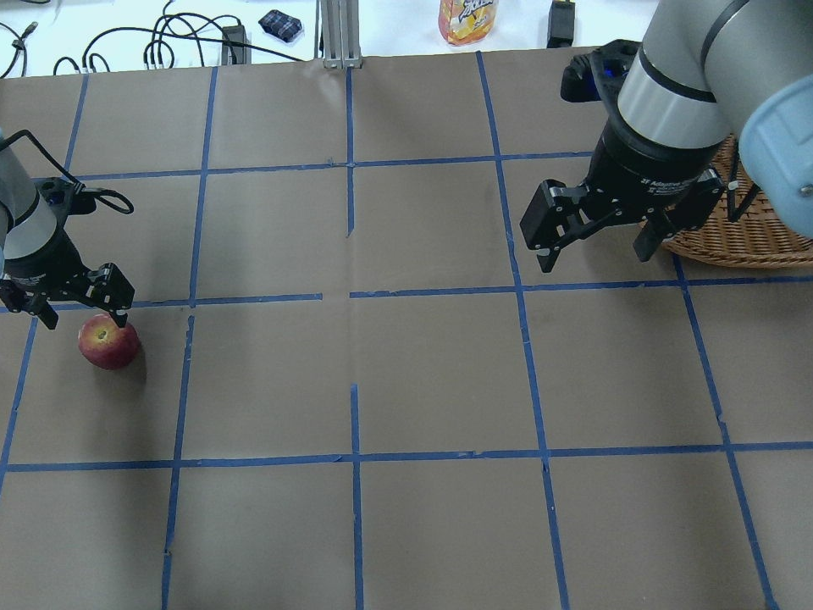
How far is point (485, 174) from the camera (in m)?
0.956
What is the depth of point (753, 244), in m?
0.868
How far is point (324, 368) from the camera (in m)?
0.839
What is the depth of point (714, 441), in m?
0.773
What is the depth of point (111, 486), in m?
0.785
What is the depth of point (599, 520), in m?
0.741
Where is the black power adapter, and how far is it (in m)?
(560, 20), 1.158 m
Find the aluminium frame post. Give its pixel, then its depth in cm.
(339, 19), 97.5 cm
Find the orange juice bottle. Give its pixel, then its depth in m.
(459, 20), 1.148 m
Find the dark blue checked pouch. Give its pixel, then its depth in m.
(284, 26), 1.208 m
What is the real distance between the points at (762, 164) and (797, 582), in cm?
68.4
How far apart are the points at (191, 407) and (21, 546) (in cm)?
27.3
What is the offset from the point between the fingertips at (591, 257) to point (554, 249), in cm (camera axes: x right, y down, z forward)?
-4.8, -0.4, -3.7
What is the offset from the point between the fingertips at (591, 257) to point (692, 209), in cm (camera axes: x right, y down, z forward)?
5.8, -3.5, -6.1
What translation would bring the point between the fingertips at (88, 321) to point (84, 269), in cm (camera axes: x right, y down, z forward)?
3.1, -6.2, -8.4
